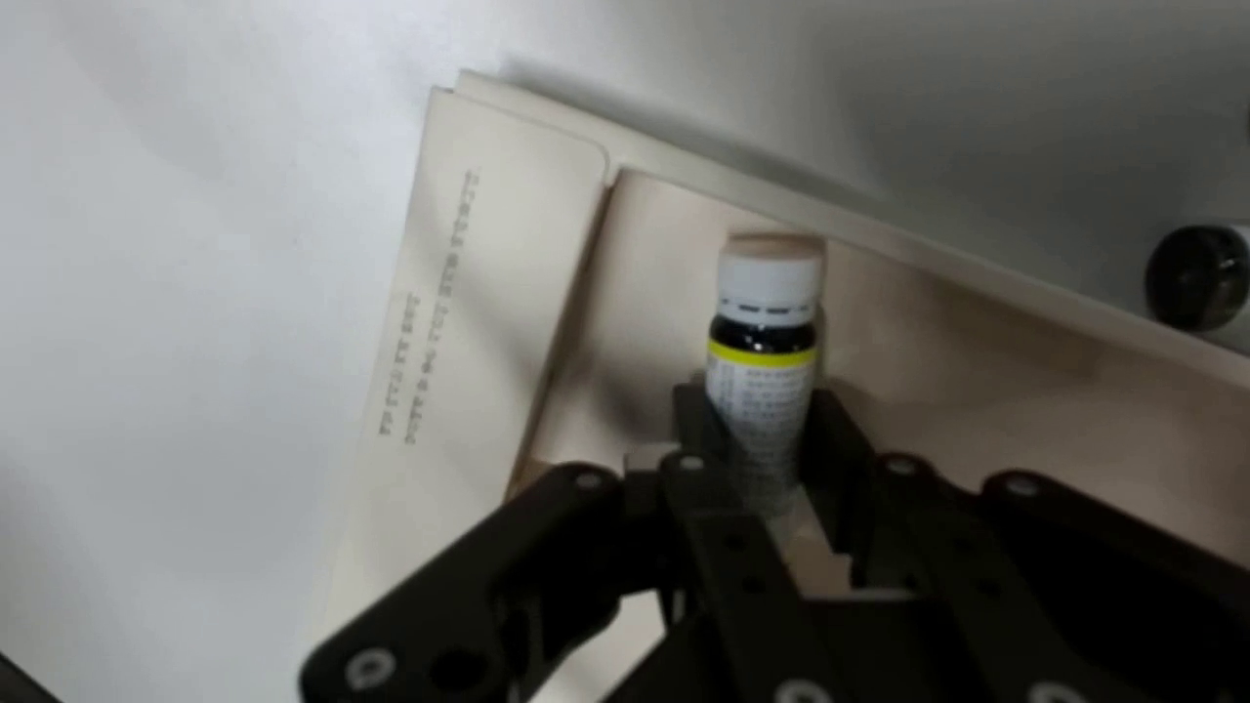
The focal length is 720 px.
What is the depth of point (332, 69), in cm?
15.8
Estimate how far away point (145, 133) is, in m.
0.164
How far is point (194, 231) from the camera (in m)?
0.172
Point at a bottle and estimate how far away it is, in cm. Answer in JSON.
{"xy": [762, 385], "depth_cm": 14.7}
